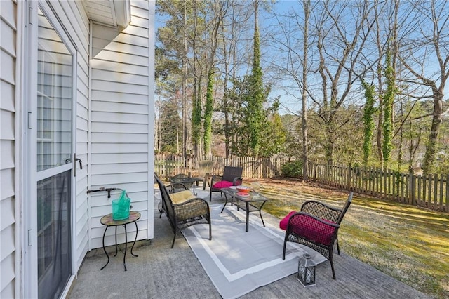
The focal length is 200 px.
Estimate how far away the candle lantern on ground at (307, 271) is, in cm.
222.1
